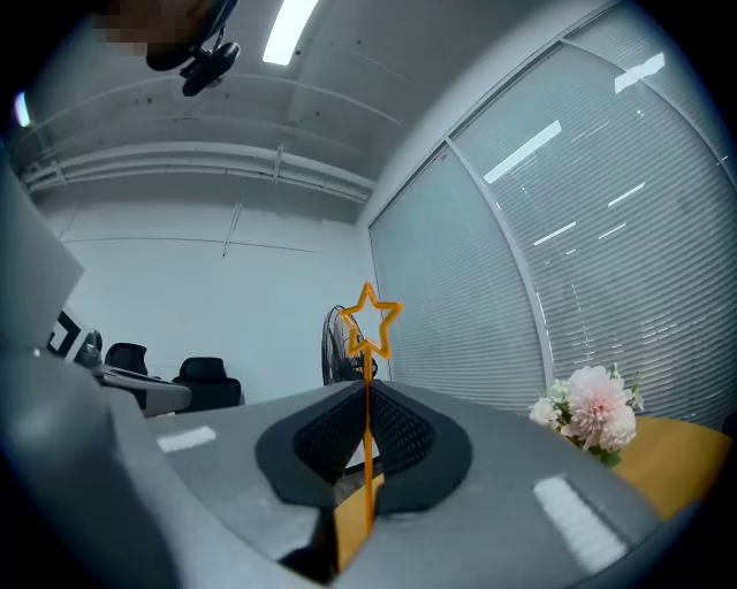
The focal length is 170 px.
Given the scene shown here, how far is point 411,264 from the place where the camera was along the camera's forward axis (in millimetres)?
1294

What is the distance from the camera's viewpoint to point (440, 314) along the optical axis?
40.90 inches

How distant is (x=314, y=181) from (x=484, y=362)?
209.0 cm

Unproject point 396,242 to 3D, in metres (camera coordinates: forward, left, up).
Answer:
(1.462, -0.232, 0.444)

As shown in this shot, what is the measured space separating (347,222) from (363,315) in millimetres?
1275

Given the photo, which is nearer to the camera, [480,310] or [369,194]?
[480,310]

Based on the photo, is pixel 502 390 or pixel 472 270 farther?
pixel 472 270

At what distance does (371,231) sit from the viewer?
1848 mm

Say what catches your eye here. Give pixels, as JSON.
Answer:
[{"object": "stick", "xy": [369, 335]}]

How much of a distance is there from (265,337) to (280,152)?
1.611m

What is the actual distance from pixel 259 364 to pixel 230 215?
1.511 m

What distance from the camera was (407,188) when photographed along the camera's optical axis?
136.7cm

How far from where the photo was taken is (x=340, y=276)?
5.933 ft

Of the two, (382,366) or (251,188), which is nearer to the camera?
(382,366)

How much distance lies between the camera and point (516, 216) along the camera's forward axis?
64.7 cm

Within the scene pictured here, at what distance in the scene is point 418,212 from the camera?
4.090 feet

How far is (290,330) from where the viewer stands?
1392mm

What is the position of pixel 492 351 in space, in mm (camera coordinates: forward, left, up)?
(733, -603, -287)
